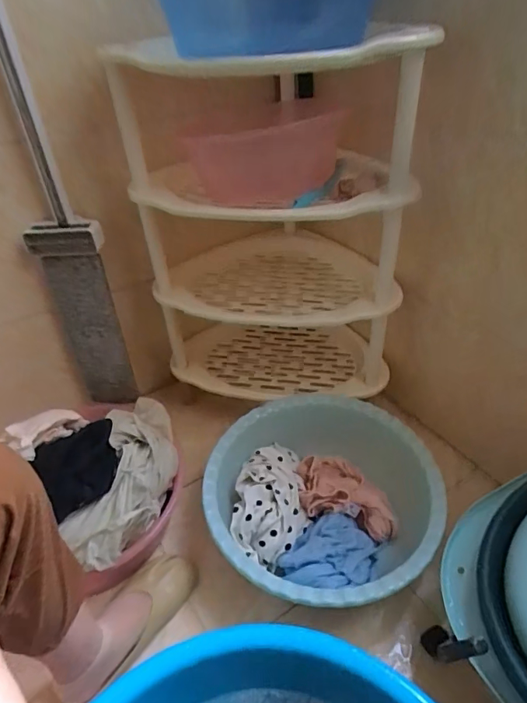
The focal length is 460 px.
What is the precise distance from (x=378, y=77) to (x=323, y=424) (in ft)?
1.944

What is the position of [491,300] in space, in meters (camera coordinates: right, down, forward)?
(0.395, -0.088, 0.795)

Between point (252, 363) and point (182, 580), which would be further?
point (252, 363)

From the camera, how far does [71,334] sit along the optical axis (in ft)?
2.991

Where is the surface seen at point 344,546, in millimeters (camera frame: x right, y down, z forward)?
(126, 303, 714)

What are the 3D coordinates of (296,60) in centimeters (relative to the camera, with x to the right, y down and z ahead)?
(4.2, -37.1, 58.5)

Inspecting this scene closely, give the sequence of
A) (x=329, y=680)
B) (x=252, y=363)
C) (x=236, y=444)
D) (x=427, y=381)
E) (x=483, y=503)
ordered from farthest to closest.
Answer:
(x=252, y=363), (x=427, y=381), (x=236, y=444), (x=483, y=503), (x=329, y=680)

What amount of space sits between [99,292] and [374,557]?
0.659 m

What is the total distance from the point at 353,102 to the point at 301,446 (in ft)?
2.049

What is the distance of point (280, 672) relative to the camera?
0.575 meters

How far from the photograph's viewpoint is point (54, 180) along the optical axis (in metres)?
0.746

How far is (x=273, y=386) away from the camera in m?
1.008

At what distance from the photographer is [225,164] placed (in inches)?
30.26

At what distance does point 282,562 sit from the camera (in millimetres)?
710

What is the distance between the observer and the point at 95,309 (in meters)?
0.869

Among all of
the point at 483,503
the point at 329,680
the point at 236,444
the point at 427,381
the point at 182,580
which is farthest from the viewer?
the point at 427,381

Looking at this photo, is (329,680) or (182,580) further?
(182,580)

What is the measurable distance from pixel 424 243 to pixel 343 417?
1.160 feet

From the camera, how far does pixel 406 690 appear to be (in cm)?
48.8

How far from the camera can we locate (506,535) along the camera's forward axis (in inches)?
22.65

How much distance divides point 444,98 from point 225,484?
686 mm

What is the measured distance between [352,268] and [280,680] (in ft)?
2.365

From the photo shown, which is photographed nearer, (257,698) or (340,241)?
(257,698)
